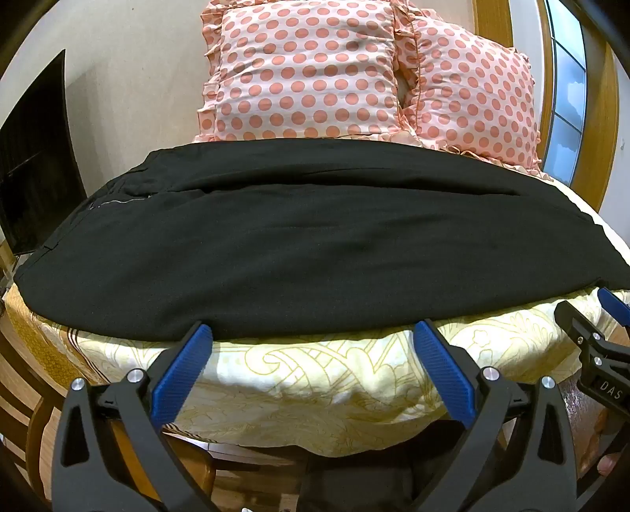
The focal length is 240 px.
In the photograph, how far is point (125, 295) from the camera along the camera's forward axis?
0.377 feet

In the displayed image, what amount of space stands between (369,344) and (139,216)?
0.238m

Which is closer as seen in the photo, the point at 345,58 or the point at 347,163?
the point at 347,163

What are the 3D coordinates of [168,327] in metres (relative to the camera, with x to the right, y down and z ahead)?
(-0.072, 0.035, 0.101)

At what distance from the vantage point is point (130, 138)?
52.9 centimetres

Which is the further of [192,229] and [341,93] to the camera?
[341,93]

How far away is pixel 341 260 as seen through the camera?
14.6 centimetres

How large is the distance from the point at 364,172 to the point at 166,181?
0.249 metres

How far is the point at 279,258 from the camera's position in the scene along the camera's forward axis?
5.66 inches

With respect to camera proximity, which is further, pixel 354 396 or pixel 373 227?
pixel 373 227

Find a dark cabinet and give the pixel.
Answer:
(32, 166)

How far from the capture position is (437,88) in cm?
39.4

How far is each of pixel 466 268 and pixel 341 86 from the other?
1.437 ft

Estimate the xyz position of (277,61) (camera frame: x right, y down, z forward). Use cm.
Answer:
(-7.7, -40.2, 37.2)

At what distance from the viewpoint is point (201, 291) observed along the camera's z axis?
0.119 m

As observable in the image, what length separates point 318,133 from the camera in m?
0.442

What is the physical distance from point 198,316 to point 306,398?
0.064m

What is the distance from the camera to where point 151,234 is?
167 mm
